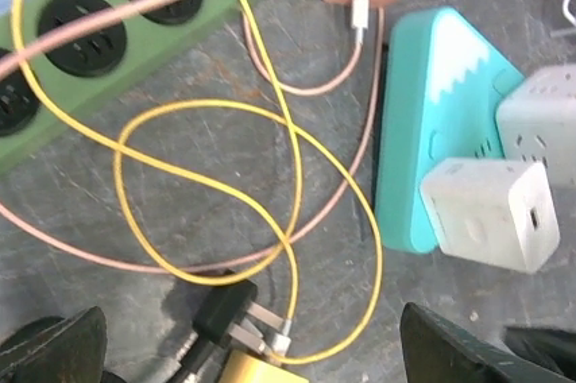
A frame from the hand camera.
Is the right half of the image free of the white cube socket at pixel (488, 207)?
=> no
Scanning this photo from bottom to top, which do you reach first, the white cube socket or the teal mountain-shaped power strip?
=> the white cube socket
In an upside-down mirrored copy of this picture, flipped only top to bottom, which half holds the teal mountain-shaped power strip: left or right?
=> right
